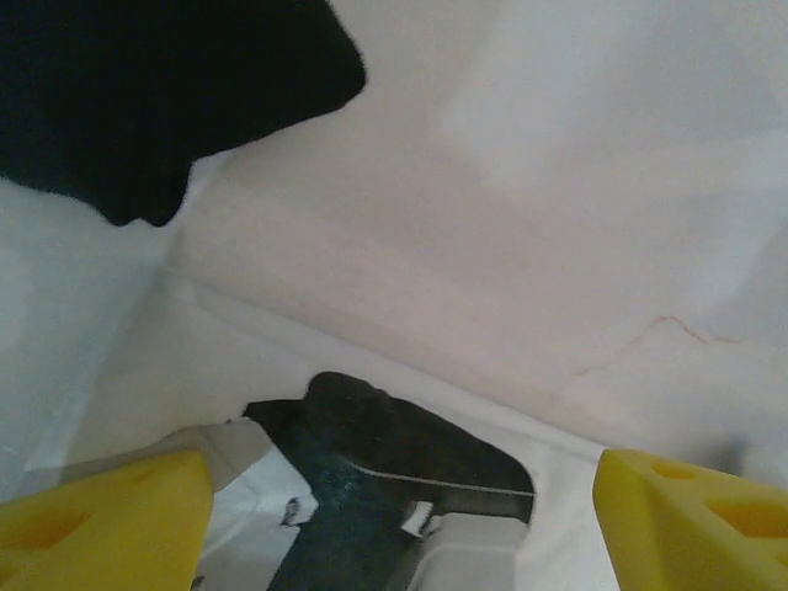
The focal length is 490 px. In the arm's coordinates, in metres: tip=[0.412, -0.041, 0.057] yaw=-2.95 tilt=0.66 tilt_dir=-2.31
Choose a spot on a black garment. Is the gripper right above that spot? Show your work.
Black garment: pixel (105, 148)
Going straight down, the gripper lands at: (327, 422)
Gap right in the picture ≈ -0.047 m
Gap up in the picture ≈ 0.057 m
Picture right, in the arm's axes = (cos(yaw), sin(yaw)) = (cos(-2.95), sin(-2.95)) = (-0.982, -0.190)
Picture up, in the arm's axes = (-sin(yaw), cos(yaw)) = (0.190, -0.982)
Move = gap right * picture right + gap up * picture up = -0.047 * (-0.982, -0.190) + 0.057 * (0.190, -0.982) = (0.057, -0.047) m
Target = tip + move = (0.412, -0.041) + (0.057, -0.047) = (0.469, -0.088) m
Length of the move = sqrt(0.057^2 + (-0.047)^2) = 0.074 m
Lined up (within 0.02 m)? 0.074 >= 0.02, so no
